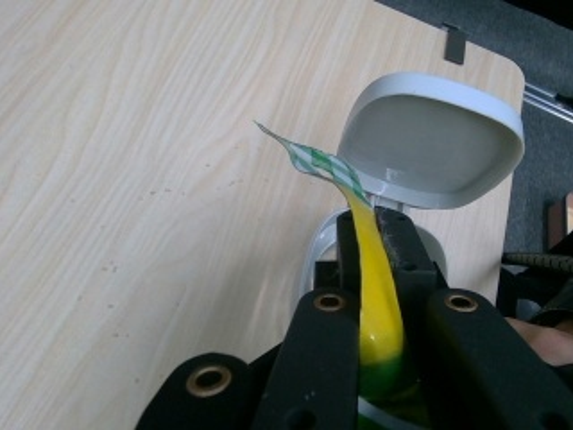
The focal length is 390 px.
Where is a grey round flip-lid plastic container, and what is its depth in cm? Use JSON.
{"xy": [432, 142], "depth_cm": 17.5}
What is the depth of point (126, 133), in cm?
30.2
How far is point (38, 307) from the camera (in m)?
0.247
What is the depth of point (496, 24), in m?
1.409
